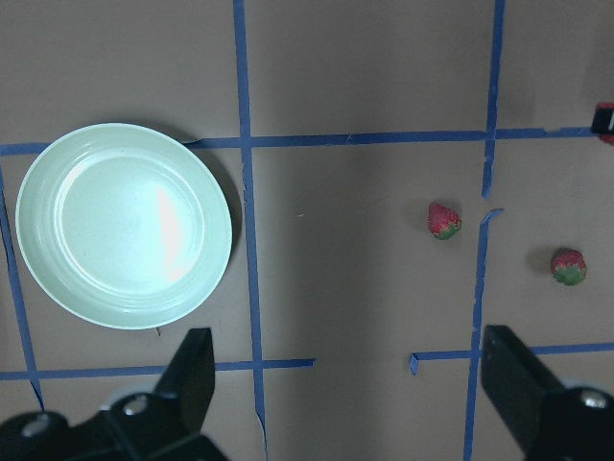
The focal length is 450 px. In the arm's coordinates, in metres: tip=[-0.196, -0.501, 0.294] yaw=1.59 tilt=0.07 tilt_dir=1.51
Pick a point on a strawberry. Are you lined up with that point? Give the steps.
Strawberry: pixel (444, 220)
Going straight down, the gripper lands at: (312, 206)
Error right in the image ≈ 0.124 m
Error up in the image ≈ -0.012 m
Image right, in the arm's axes = (cos(yaw), sin(yaw)) = (cos(1.59), sin(1.59)) = (-0.019, 1.000)
Image up, in the arm's axes = (-sin(yaw), cos(yaw)) = (-1.000, -0.019)
Move = error right × image right + error up × image up = 0.124 × (-0.019, 1.000) + (-0.012) × (-1.000, -0.019) = (0.010, 0.124) m
Goal = tip + move = (-0.196, -0.501) + (0.010, 0.124) = (-0.186, -0.377) m
Length of the move = √(0.010² + 0.124²) = 0.124 m
Lined up (within 0.02 m)? 0.124 ≥ 0.02, so no
